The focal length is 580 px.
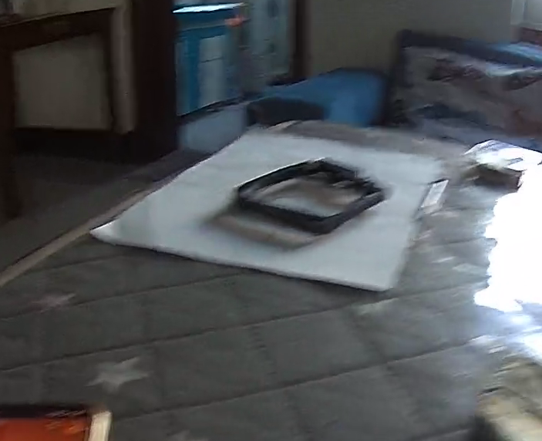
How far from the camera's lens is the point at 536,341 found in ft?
0.976

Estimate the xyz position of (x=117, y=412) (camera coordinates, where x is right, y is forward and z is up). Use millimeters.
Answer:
(-70, 241, -84)

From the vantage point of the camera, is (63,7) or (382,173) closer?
(382,173)

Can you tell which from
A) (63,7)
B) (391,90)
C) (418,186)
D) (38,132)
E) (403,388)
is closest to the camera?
(403,388)

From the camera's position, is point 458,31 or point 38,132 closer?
point 458,31

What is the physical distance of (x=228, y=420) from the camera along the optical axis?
9.35 inches

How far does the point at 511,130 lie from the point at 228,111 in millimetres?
2164

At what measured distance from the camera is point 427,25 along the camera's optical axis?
1.974m

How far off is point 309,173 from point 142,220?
0.159 m

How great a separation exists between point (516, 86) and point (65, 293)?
1.698 meters

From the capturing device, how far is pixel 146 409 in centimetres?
24.2

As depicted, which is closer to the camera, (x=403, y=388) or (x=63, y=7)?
(x=403, y=388)

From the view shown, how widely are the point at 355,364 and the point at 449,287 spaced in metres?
0.107

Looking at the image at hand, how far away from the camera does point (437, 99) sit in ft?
5.778

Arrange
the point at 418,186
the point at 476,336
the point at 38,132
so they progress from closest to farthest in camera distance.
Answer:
1. the point at 476,336
2. the point at 418,186
3. the point at 38,132

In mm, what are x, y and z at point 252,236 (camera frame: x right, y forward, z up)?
(-13, 405, -11)

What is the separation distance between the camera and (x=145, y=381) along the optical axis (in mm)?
261

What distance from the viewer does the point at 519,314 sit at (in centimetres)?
32.2

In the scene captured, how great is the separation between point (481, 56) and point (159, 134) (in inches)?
61.79

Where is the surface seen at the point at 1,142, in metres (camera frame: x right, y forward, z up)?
(-1.111, 2.200, 0.367)

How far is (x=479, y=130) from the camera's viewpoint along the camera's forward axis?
1.690 m

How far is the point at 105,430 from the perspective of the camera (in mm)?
219

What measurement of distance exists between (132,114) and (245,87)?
4.462 feet
